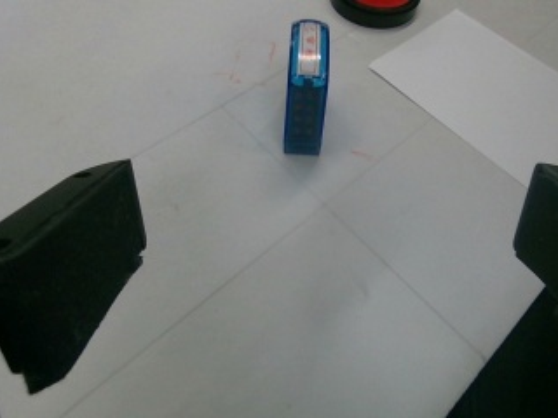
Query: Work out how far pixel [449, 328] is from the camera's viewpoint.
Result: Around 17.3 centimeters.
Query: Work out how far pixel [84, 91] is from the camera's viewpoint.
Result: Around 24.0 centimeters.
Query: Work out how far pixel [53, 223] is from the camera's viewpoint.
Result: Around 6.5 centimeters.
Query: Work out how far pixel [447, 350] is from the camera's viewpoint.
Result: Around 16.8 centimeters.
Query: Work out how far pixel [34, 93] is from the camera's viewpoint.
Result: Around 23.9 centimeters.
